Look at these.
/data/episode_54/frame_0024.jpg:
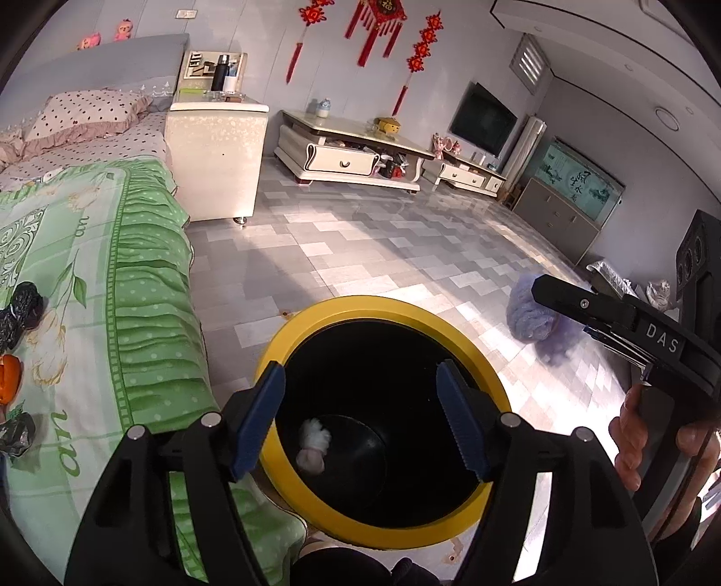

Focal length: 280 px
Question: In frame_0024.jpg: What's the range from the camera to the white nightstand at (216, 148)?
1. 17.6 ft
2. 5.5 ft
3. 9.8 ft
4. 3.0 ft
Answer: 4.

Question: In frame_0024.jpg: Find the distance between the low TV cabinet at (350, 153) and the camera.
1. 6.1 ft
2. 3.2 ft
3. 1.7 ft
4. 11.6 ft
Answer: 1.

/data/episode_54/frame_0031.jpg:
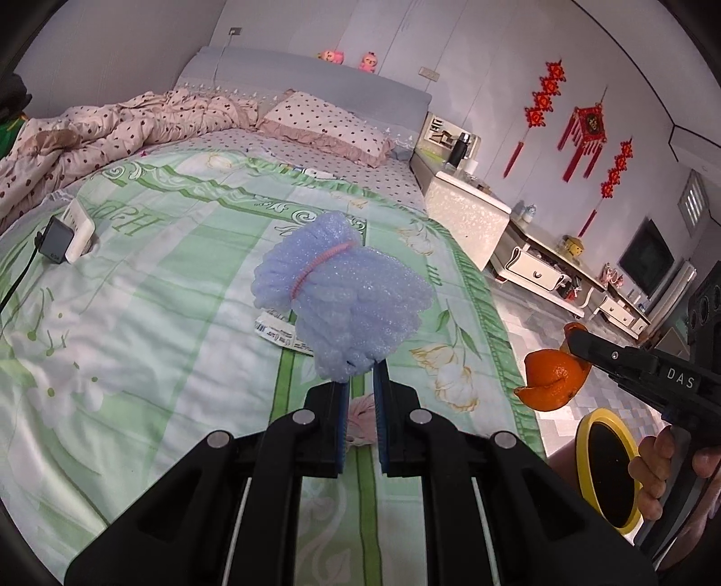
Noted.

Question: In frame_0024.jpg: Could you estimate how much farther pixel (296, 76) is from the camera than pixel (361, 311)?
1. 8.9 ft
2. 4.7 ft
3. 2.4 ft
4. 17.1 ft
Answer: 2.

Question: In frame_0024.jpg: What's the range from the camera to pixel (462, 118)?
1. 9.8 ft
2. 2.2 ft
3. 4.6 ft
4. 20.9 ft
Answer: 1.

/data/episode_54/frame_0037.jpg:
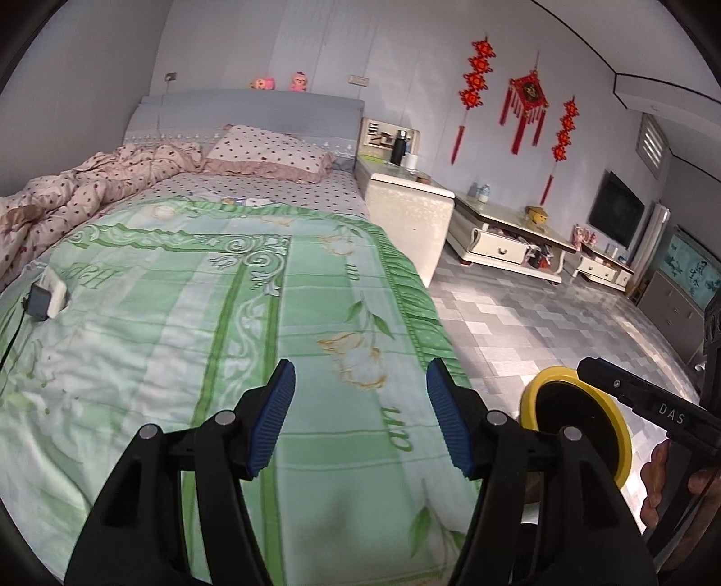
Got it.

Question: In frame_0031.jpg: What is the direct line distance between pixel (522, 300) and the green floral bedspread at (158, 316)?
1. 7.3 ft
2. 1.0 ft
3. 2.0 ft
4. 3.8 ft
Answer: 1.

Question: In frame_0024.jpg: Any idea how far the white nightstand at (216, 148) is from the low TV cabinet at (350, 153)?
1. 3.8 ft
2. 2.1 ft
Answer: 1.

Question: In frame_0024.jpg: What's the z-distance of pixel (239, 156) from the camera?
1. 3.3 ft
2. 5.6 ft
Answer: 1.

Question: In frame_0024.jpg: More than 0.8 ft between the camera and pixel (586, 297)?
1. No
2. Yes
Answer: 1.

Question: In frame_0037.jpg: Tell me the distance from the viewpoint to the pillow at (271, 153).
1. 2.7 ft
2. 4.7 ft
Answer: 2.

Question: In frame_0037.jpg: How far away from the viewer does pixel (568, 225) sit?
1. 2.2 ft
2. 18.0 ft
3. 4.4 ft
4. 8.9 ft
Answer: 4.

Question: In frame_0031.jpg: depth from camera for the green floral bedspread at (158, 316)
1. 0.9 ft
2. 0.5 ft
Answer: 1.

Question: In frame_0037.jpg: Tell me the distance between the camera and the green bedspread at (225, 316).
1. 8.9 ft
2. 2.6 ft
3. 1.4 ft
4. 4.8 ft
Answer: 3.

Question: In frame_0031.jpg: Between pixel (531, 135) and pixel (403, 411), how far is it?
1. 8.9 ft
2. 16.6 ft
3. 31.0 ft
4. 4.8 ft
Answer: 1.

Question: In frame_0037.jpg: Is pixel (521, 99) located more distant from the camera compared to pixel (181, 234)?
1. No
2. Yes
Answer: 2.

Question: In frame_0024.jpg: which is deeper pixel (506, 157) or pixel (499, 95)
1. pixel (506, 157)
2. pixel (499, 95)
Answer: 1.

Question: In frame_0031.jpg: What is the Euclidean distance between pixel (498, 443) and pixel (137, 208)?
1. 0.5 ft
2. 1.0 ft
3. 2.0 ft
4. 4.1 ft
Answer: 3.

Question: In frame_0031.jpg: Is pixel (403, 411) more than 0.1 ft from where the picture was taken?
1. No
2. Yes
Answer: 2.

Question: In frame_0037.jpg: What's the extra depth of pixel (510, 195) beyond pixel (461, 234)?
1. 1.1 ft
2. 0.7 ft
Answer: 1.

